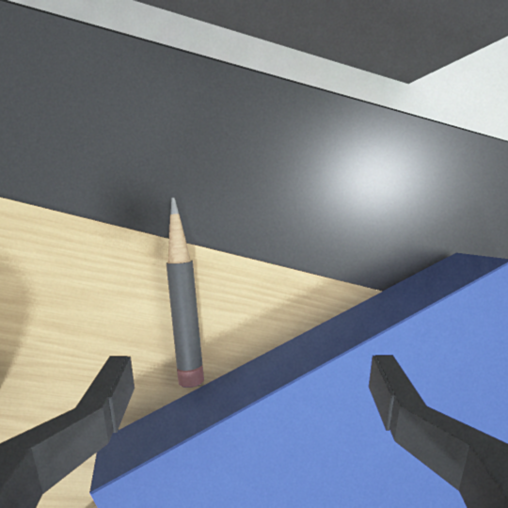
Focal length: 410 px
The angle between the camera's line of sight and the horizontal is 73°.
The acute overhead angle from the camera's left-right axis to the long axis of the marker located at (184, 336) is 85°.
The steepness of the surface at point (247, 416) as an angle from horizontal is 0°.
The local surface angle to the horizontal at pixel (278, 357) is 90°.
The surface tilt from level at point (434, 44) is 90°.
